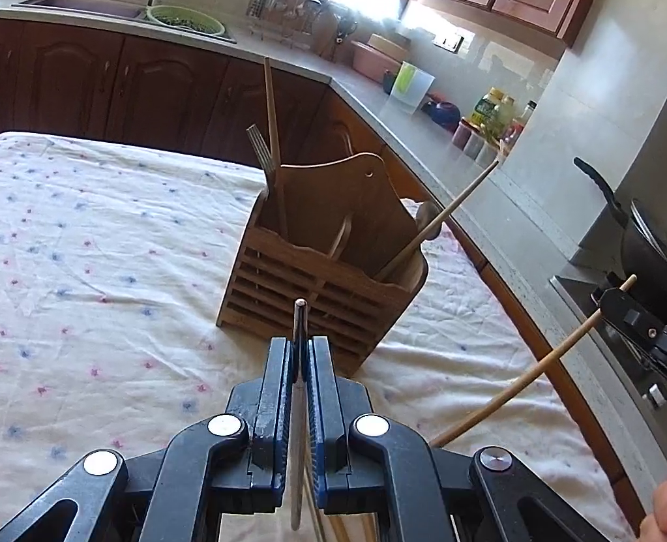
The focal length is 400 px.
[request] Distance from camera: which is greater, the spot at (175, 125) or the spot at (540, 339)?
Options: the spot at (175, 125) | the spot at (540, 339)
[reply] the spot at (175, 125)
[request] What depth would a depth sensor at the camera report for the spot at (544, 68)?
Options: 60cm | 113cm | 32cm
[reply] 113cm
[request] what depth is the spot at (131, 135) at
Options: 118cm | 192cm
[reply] 118cm
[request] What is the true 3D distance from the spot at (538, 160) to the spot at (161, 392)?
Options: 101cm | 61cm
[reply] 101cm
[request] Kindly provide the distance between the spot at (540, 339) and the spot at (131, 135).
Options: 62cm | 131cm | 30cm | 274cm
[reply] 131cm
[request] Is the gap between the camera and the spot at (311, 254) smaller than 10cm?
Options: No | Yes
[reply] No
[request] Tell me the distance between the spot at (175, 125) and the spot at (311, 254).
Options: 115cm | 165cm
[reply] 115cm
